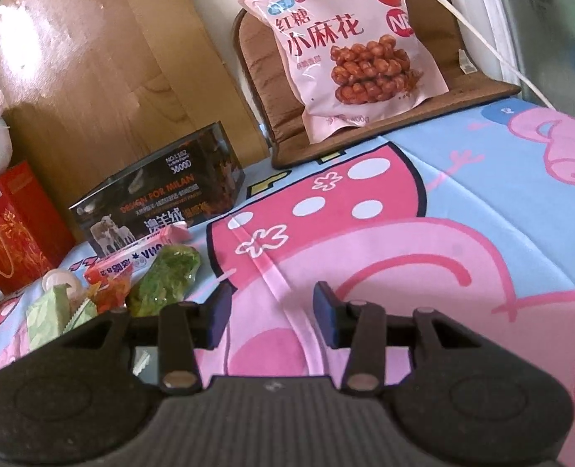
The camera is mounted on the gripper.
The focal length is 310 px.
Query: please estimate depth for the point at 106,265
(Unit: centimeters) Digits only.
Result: 27.3
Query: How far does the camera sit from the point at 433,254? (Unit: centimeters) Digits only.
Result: 15.5
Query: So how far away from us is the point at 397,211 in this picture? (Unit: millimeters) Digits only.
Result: 200
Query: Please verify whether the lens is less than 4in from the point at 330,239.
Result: No
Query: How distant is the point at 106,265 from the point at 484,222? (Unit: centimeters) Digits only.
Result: 32.3
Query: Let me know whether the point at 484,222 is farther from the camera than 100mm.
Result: Yes
